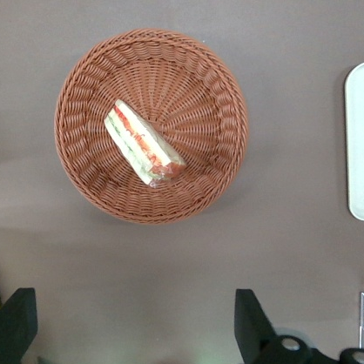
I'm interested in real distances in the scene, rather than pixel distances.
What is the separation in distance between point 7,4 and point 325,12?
48.5 cm

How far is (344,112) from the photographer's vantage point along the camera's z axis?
0.561m

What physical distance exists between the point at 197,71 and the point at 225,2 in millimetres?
112

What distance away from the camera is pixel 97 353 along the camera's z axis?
68.3 cm

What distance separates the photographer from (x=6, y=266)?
627 mm

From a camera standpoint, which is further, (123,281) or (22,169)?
(123,281)

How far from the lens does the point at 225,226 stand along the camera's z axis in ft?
2.009

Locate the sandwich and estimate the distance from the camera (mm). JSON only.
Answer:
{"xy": [143, 145], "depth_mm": 470}

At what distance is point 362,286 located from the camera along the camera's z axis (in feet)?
2.132

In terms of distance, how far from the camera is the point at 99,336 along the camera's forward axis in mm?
673

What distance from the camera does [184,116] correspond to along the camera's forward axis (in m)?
0.543

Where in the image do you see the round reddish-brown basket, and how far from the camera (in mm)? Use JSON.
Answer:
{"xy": [207, 84], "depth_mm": 525}

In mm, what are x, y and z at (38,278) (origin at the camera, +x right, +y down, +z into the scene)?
(-279, 186, 635)

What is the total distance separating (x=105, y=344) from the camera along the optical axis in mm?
678

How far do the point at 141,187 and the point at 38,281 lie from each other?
0.939 feet

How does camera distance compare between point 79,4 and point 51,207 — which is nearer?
point 79,4

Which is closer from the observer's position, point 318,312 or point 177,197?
point 177,197

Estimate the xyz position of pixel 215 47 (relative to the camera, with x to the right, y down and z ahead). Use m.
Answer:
(0.051, -0.209, 0.531)

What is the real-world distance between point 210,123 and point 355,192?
282mm
